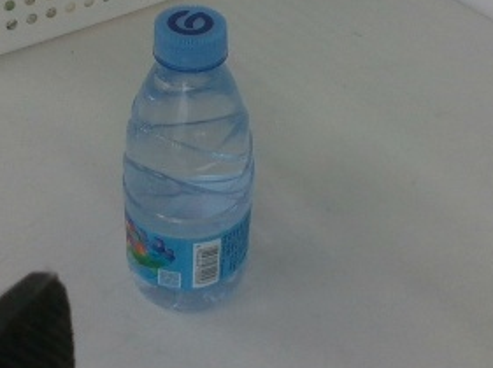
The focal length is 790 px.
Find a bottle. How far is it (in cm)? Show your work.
Pixel: (186, 158)
Opposite edges: (125, 158), (251, 158)
Apparent size = 251 − 125 = 126 px
Physical size ≈ 5.8 cm
Depth = focal length × physical size / apparent size = 790 × 5.8 / 126 = 36.4 cm
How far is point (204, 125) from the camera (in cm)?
34.8
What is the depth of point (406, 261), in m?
0.460
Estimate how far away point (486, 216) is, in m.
0.492
